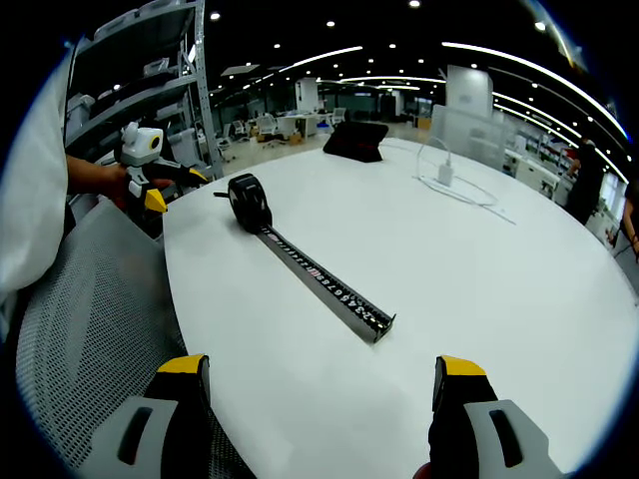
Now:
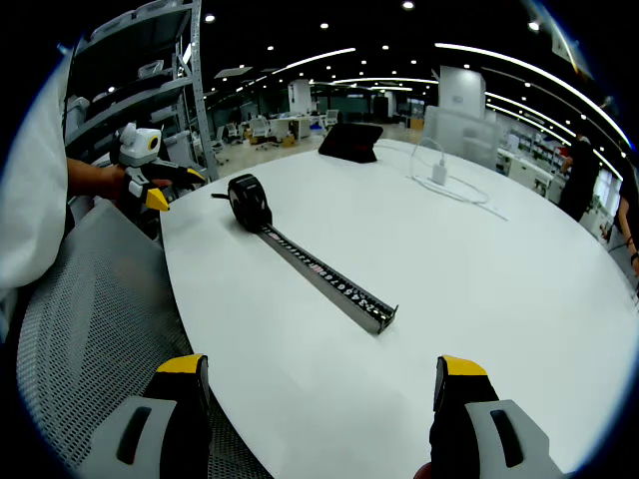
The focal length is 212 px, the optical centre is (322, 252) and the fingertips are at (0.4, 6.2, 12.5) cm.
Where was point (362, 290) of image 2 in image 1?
[360, 297]
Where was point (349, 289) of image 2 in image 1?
[346, 295]
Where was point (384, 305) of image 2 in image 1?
[382, 313]
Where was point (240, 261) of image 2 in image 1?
[239, 265]
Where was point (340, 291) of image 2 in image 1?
[337, 297]
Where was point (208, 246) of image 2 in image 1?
[208, 246]
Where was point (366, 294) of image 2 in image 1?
[364, 301]
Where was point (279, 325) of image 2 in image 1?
[274, 330]
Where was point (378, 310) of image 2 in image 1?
[375, 318]
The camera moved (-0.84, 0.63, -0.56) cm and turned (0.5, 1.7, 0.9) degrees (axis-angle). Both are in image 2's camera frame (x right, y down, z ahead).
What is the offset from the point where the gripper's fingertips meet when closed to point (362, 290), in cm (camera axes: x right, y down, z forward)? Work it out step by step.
Same point in image 1: (360, 297)
Lens distortion: small
Corrected for the turn = (360, 297) rotated by (-0.5, -1.7, -0.9) degrees = (354, 298)
Shift in x = 354 − 362 = -8 px, too small to triangulate
Estimated depth ≈ 20.5 cm
Right of the camera ≈ 4.0 cm
Down from the camera ≈ 3.8 cm
Offset = (right, down, depth) − fingertips = (4.0, 3.8, 20.5) − (0.4, 6.2, 12.5) = (3.6, -2.4, 8.0) cm
Would closing now pinch that exact spot? no
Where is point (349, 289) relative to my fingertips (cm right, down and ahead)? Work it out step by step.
Same point in image 1: (346, 295)
Lens distortion: small
Corrected for the turn = (346, 295) rotated by (-0.5, -1.7, -0.9) degrees = (340, 296)
Shift in x = 340 − 349 = -9 px, too small to triangulate
Estimated depth ≈ 20.8 cm
Right of the camera = (x − centre x) × depth ÷ focal length = (349 − 322) × 20.8 ÷ 212 = 2.6 cm
Down from the camera = (y − centre y) × depth ÷ focal length = (289 − 252) × 20.8 ÷ 212 = 3.6 cm
Offset = (right, down, depth) − fingertips = (2.6, 3.6, 20.8) − (0.4, 6.2, 12.5) = (2.2, -2.6, 8.3) cm
Would closing now pinch that exact spot? no
